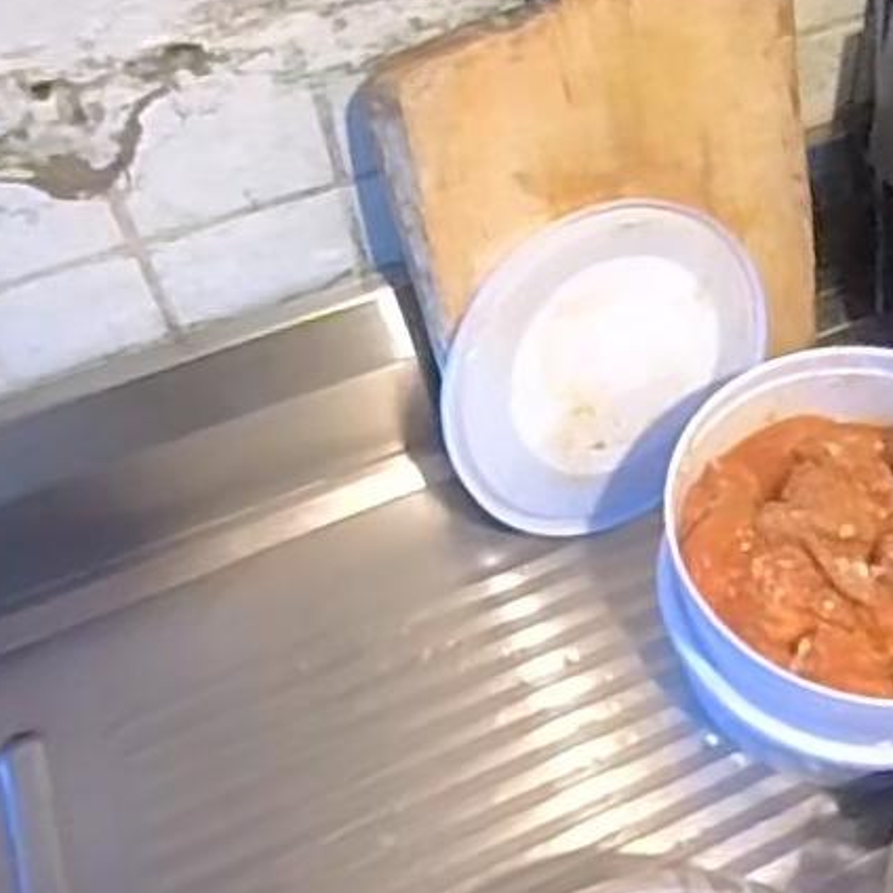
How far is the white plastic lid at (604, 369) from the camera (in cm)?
71.1
